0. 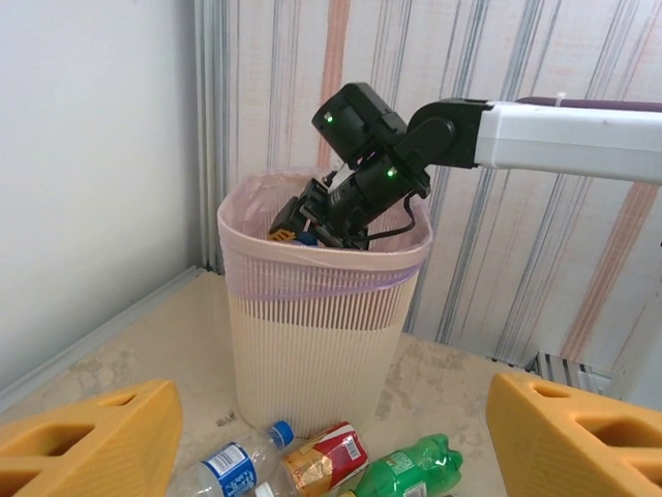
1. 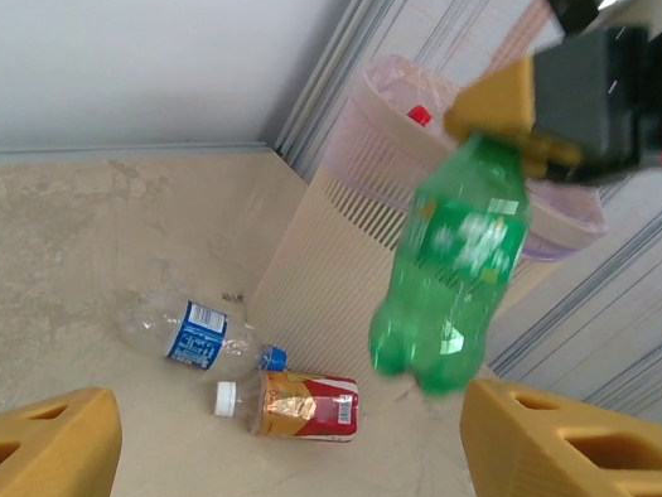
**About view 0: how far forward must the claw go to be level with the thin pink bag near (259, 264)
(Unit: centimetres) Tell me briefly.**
Close to 29 cm.

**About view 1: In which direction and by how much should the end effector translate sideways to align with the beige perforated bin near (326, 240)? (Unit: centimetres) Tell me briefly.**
4 cm right, more or less.

